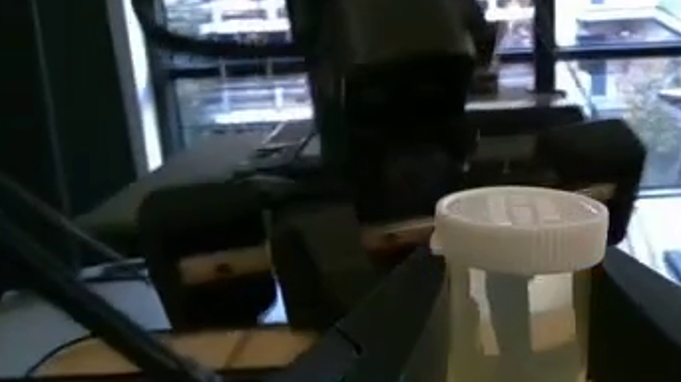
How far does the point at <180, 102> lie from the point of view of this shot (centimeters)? about 354.6 centimeters
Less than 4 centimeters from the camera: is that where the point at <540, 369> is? no
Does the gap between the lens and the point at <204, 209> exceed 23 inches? no
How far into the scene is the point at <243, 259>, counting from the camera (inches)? about 9.3 inches
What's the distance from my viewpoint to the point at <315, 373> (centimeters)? about 6.6 centimeters
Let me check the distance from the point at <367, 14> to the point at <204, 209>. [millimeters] about 90 millimeters
